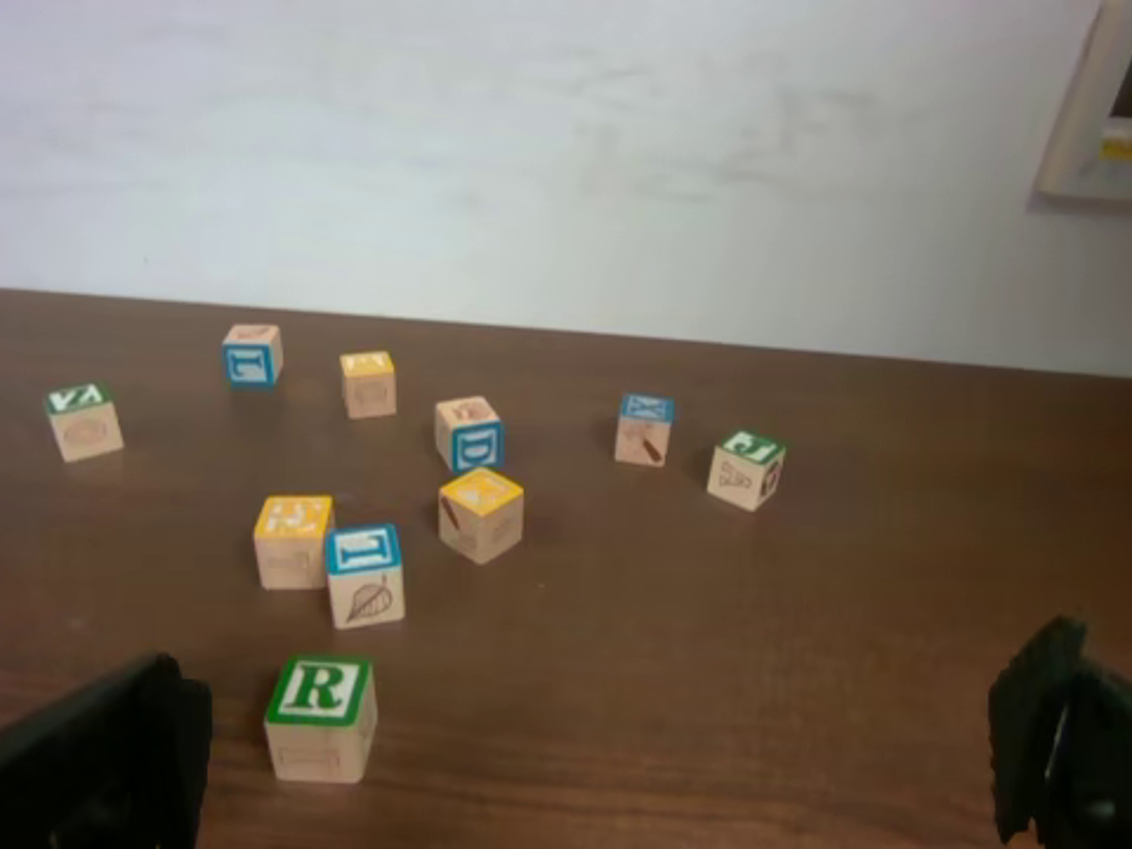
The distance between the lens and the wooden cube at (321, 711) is 0.256 meters.
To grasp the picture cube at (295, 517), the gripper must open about 0.030 meters.
